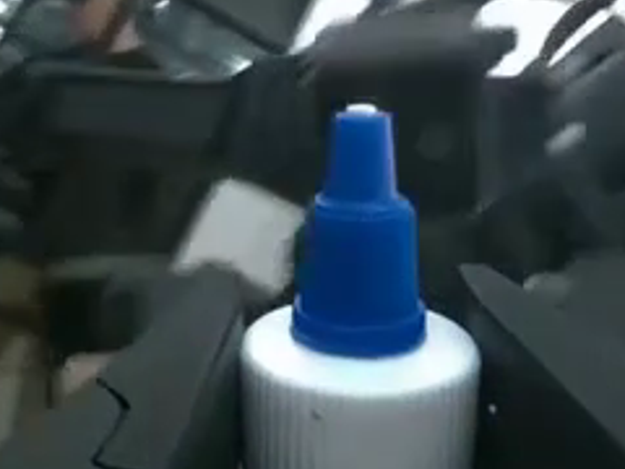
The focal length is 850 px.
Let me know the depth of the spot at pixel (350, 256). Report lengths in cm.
8.9 cm

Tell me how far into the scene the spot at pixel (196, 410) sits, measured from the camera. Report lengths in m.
0.070 m

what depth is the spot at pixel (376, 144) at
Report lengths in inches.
3.6 in

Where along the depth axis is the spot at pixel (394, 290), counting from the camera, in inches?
3.5 in

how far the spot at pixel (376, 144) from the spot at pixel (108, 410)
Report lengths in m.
0.041 m

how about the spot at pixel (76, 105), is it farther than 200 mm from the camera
yes

